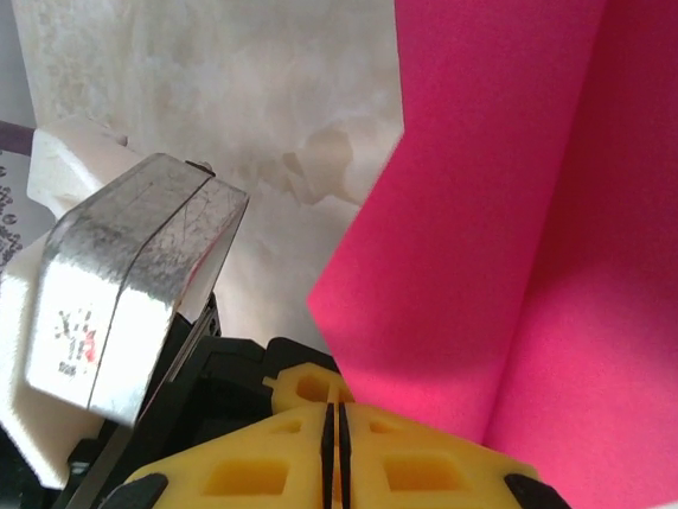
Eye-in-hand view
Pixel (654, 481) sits 103 millimeters from the camera.
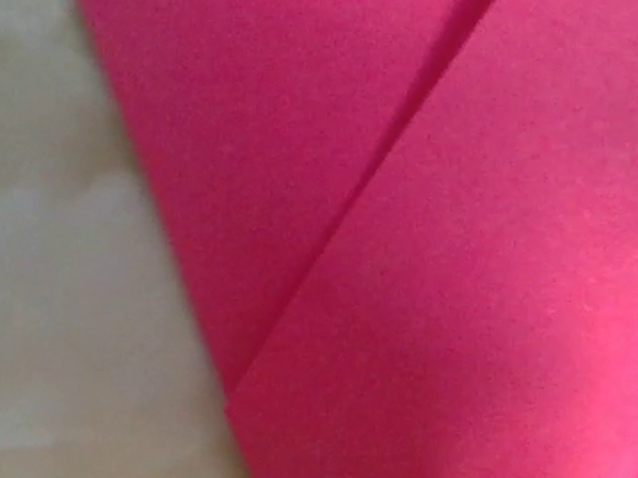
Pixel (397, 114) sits 79 millimeters from the camera.
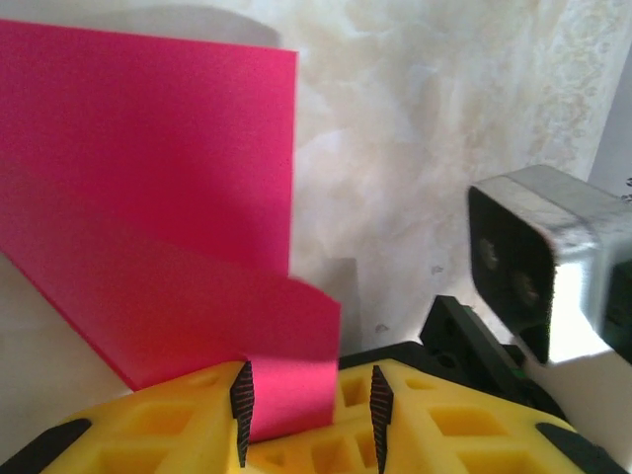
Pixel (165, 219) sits 80 millimeters from the camera.
